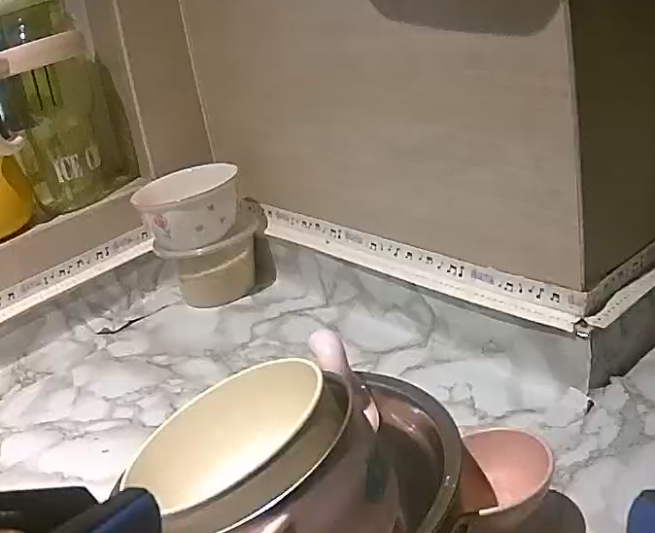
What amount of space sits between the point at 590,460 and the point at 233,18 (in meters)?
0.524

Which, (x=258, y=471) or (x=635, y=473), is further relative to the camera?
(x=635, y=473)

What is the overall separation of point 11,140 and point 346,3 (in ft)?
1.201

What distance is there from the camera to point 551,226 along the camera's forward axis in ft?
1.595

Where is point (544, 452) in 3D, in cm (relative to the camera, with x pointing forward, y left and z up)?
(36.1, -11.4, -9.8)

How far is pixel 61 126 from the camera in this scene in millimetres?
729

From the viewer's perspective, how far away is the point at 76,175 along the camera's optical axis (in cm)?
74.4

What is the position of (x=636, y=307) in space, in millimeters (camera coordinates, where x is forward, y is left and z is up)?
(501, -227, -28)

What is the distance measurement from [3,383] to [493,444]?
52.1 cm

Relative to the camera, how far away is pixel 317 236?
0.716 m

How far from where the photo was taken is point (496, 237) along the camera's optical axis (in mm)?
534

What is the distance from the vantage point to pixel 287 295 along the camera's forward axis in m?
0.752

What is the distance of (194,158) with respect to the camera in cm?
82.6

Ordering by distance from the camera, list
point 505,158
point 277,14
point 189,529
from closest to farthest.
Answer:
point 189,529
point 505,158
point 277,14

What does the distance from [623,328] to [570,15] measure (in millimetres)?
230

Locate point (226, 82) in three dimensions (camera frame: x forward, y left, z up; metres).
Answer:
(0.748, 0.108, 0.195)

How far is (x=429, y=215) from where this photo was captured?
58.6 cm

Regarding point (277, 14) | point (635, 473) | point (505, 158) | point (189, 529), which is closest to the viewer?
point (189, 529)

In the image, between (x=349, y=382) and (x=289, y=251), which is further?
(x=289, y=251)

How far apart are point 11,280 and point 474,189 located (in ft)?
1.594

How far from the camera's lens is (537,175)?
0.477 m

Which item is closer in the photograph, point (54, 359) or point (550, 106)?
point (550, 106)

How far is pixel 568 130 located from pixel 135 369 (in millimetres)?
443
